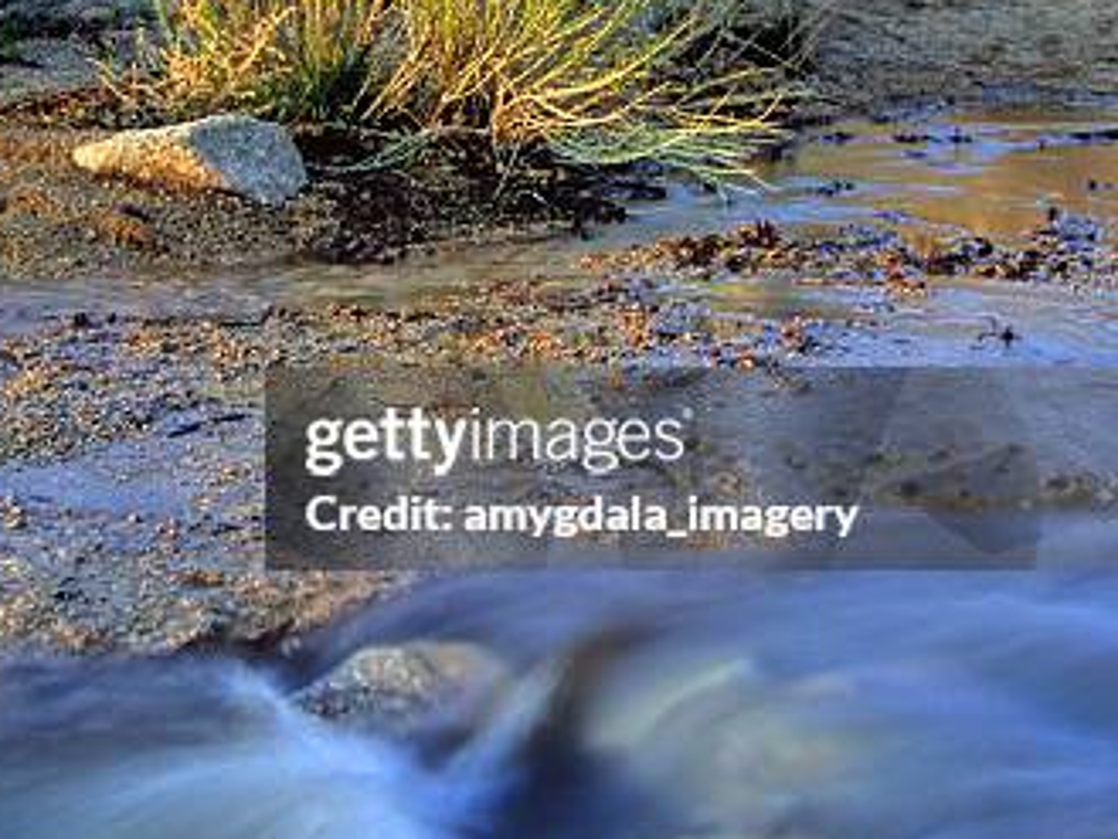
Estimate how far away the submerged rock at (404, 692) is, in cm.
326.8
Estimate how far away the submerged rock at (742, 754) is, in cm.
315.0
